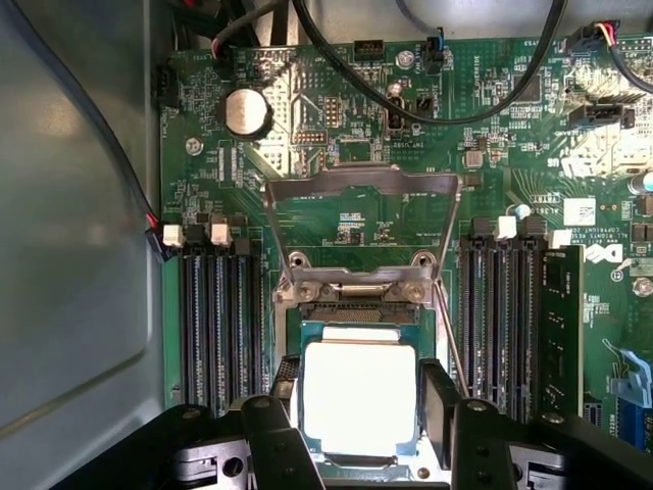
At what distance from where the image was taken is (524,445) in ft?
0.29

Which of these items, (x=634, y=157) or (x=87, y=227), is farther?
(x=634, y=157)

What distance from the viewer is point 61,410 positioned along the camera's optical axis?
12.4cm

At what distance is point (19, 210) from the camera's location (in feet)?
0.36

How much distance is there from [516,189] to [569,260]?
4.1 centimetres

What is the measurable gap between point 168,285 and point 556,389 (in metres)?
0.17

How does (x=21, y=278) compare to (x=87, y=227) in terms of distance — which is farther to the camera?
(x=87, y=227)

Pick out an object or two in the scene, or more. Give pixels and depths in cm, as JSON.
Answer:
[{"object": "cpu", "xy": [359, 393], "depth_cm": 13.6}, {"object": "socket", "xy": [357, 306], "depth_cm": 17.4}, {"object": "board", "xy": [306, 112], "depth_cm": 17.8}, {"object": "thin lever", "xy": [449, 337], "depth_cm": 16.1}, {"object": "load plate", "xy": [362, 182], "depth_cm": 12.1}]

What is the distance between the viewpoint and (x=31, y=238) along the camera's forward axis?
0.11 metres

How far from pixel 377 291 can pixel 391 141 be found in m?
0.07

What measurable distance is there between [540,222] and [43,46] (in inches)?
6.94

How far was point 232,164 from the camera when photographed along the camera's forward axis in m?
0.18

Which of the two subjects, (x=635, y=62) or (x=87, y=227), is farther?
(x=635, y=62)

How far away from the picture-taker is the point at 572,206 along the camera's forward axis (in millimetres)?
172

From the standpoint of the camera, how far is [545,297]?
16.5 centimetres

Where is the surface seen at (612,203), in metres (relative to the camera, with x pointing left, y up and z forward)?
(-0.123, 0.020, 0.171)

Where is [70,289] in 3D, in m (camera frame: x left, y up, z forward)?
(0.082, -0.013, 0.128)

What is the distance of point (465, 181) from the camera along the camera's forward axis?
174 millimetres
